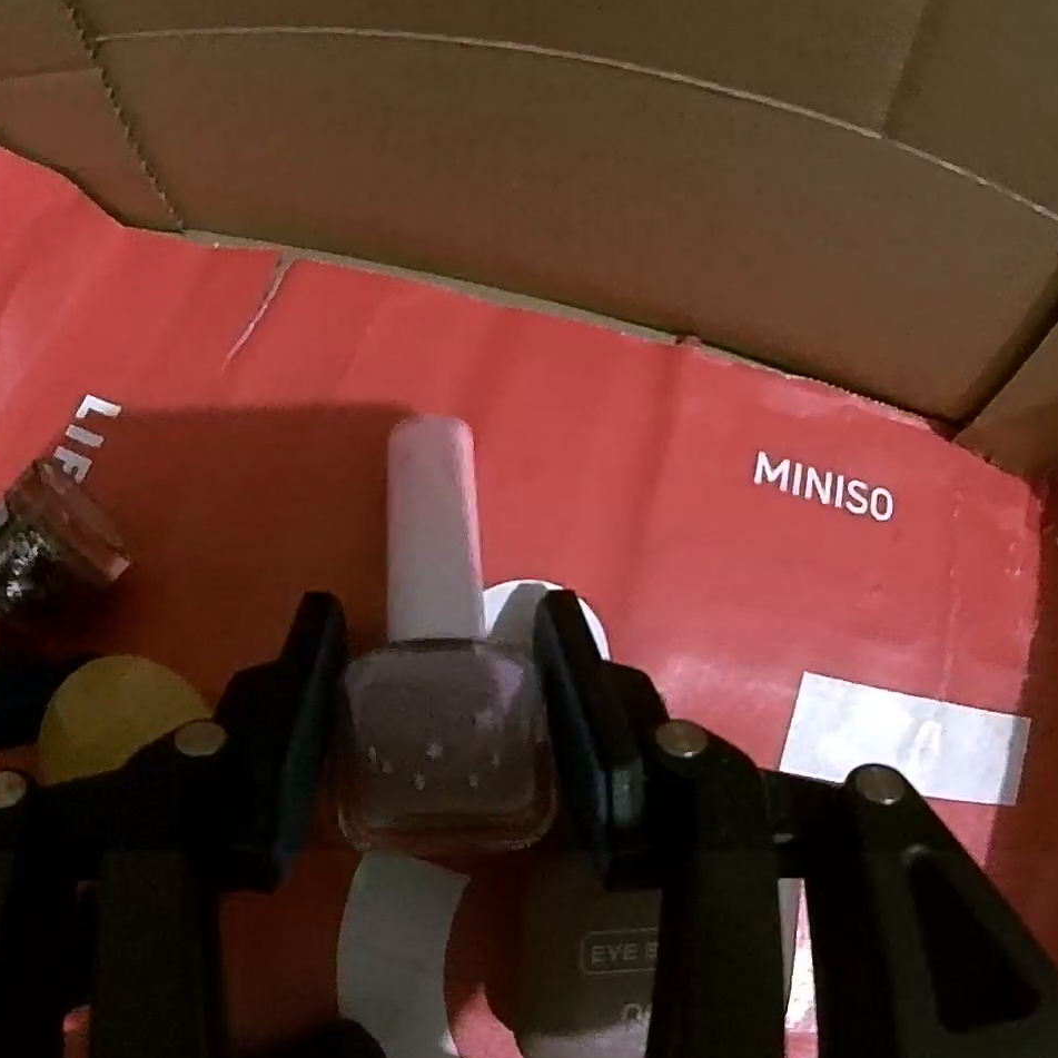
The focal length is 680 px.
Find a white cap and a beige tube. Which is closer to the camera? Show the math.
White cap: pixel (429, 536), depth ~ 11.9 cm
Beige tube: pixel (591, 970), depth ~ 8.1 cm
Compare the depths: 8.1 < 11.9
Closer to the camera: beige tube
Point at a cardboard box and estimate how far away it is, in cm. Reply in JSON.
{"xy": [546, 91], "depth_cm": 10.4}
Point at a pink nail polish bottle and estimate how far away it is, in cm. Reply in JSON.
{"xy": [446, 748], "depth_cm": 9.5}
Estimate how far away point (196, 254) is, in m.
0.18
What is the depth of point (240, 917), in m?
0.10
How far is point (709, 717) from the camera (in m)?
0.12
